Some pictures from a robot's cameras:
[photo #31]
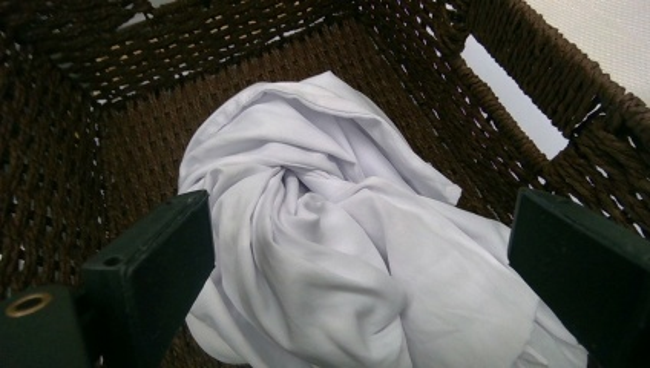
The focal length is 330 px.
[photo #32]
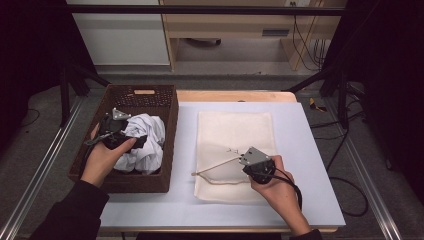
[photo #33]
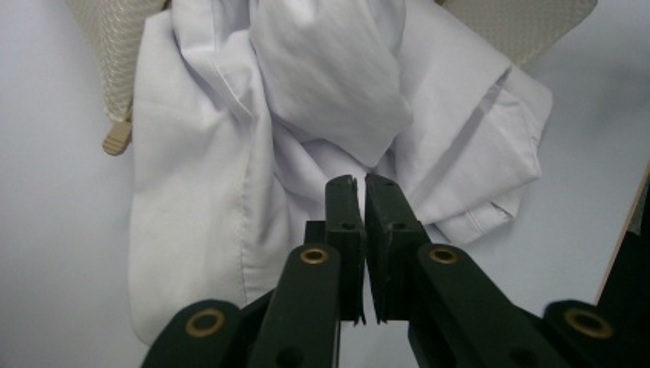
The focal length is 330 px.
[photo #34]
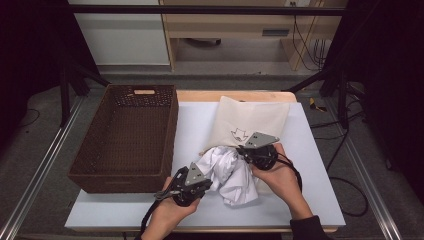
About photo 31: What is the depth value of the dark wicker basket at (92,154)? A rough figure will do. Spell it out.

twenty-six centimetres

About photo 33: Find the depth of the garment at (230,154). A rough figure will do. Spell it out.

ten centimetres

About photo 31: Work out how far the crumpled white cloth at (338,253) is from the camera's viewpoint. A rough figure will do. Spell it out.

twelve centimetres

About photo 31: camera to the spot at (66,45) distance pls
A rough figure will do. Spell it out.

twenty-five centimetres

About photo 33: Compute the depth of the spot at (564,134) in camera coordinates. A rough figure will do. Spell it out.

twenty centimetres

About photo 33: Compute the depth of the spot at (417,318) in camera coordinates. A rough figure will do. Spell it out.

seven centimetres

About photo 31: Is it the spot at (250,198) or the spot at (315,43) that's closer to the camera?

the spot at (250,198)

